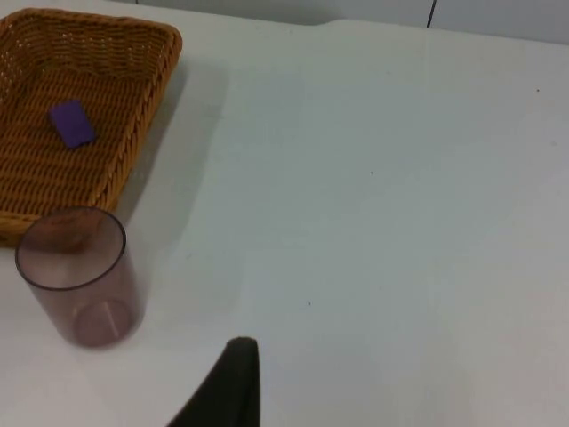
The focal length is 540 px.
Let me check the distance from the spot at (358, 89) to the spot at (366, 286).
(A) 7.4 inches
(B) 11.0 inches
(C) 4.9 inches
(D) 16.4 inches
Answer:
B
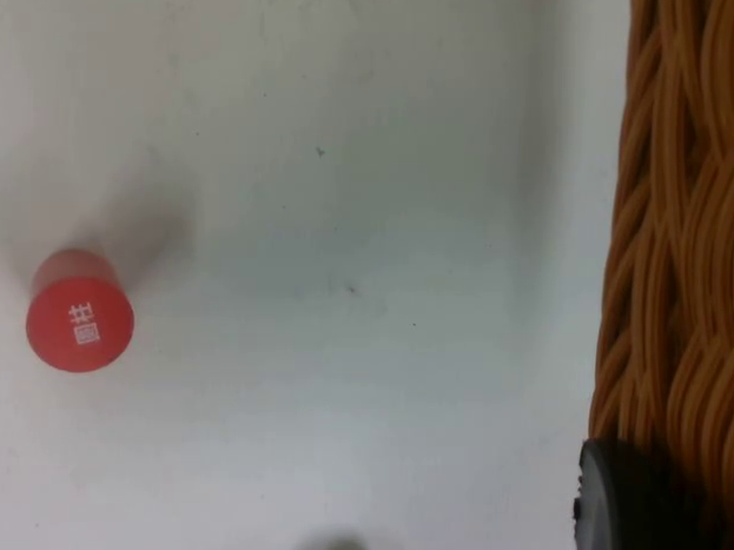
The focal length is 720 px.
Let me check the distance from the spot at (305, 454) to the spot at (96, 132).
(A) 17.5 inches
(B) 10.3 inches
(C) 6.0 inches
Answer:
C
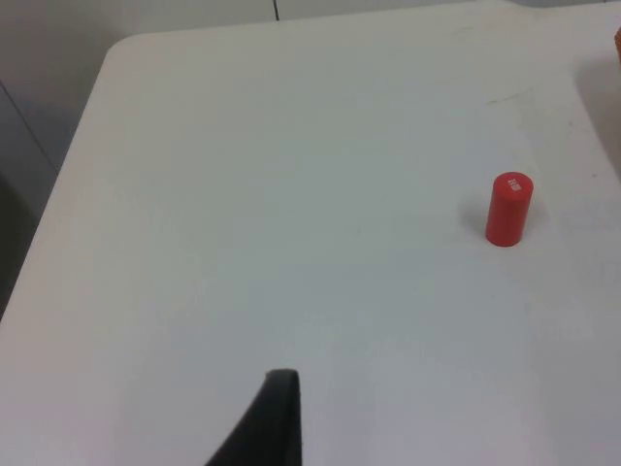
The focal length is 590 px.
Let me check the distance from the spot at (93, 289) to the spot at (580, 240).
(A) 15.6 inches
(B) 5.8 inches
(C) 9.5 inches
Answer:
A
